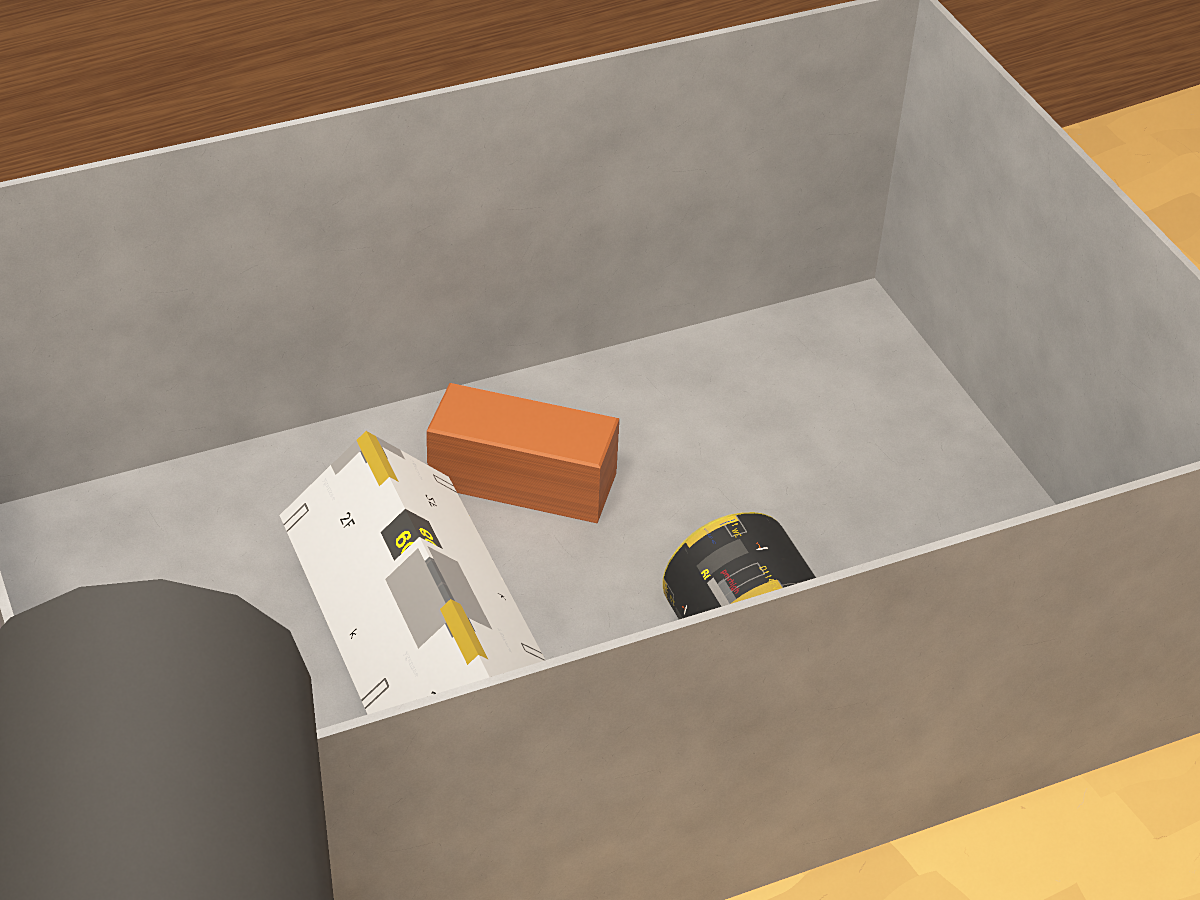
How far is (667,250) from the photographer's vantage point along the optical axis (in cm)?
130.2

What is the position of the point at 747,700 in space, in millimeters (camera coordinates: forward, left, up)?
(940, -65, -111)

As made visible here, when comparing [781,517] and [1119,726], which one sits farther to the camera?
[781,517]

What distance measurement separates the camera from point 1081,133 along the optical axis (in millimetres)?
1525

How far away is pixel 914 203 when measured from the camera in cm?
131.8

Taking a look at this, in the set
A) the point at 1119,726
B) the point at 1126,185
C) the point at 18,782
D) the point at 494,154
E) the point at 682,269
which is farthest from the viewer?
the point at 1126,185

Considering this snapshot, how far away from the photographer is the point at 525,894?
0.972 m

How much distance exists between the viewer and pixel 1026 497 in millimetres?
1254

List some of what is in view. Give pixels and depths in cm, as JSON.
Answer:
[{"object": "box", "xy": [404, 578], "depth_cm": 107.6}]

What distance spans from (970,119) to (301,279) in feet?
1.296

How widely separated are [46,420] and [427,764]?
16.68 inches

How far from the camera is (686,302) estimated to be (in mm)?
1339

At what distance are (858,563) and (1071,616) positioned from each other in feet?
0.726

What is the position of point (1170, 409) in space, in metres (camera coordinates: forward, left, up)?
(1.114, -0.299, 0.021)

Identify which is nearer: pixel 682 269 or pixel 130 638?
pixel 130 638

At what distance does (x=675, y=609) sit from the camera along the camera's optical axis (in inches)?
44.84

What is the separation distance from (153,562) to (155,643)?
0.575 metres

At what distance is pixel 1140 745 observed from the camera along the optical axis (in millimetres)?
1117
